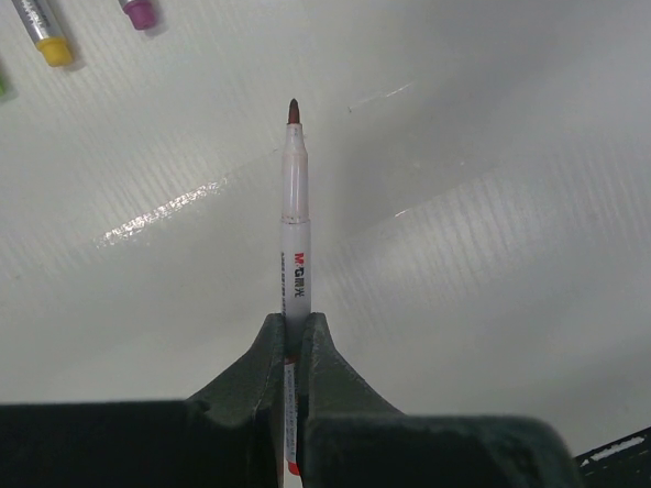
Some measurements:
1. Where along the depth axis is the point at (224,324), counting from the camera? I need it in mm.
198 millimeters
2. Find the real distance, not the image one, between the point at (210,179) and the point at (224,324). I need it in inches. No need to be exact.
3 inches
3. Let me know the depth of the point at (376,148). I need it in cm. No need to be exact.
18 centimeters
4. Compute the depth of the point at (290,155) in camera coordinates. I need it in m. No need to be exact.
0.12 meters
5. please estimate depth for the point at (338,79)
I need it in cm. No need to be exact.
17 centimeters
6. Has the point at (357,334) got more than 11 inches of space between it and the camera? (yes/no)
no
